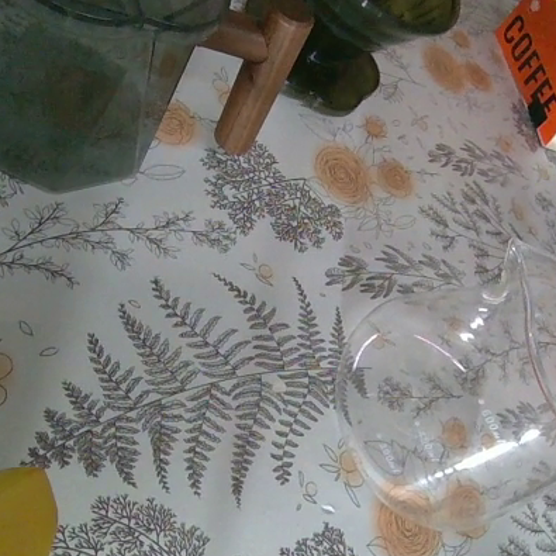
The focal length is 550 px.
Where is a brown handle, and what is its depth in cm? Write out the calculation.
Pixel: (258, 83)
Endpoints: (242, 64), (284, 85)
Apparent size = sqrt((284 - 242)^2 + (85 - 64)^2) = 47 px
Actual size: about 1.9 cm
Distance = focal length * actual size / apparent size = 550 * 1.9 / 47 = 22.2 cm
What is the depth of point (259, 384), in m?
0.249
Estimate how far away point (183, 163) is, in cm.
27.2
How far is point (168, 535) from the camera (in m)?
0.206
